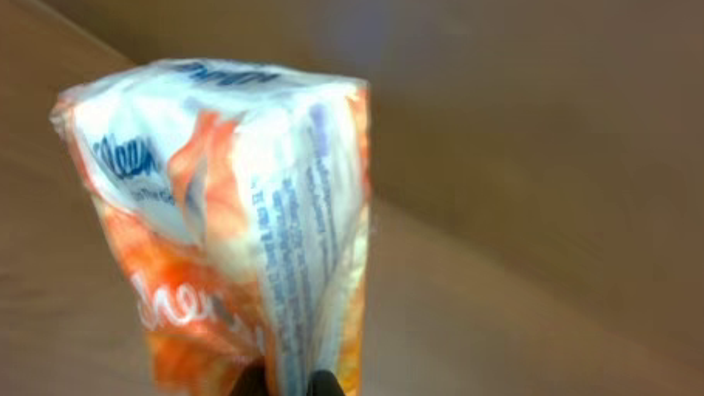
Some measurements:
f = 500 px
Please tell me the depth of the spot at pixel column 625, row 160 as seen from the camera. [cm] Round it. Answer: 40 centimetres from the camera.
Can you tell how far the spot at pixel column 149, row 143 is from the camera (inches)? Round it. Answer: About 3 inches from the camera.
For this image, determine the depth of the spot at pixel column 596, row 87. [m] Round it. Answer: Around 0.36 metres.
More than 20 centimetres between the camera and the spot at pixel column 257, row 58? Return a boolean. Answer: True
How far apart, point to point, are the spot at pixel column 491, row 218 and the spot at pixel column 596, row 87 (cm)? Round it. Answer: Best guess: 19 centimetres.
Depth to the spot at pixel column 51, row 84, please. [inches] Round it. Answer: It's roughly 21 inches from the lens.
